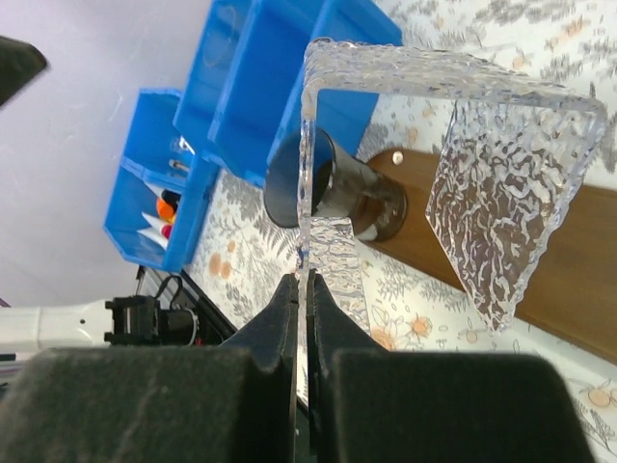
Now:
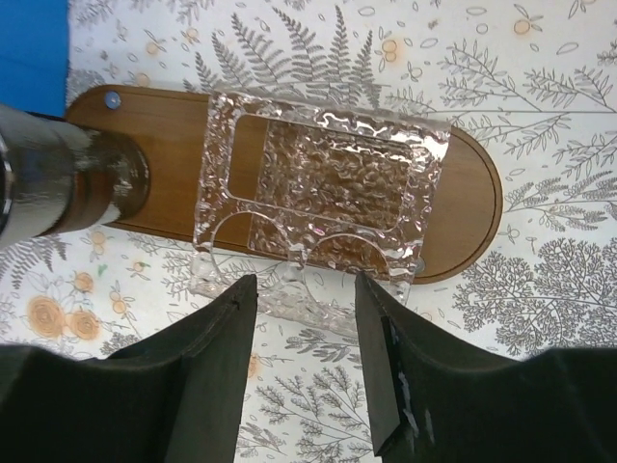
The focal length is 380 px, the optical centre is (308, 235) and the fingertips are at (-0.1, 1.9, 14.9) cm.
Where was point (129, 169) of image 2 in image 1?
[393, 208]
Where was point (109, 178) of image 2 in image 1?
[379, 208]
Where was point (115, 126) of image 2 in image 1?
[394, 176]
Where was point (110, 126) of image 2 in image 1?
[390, 175]
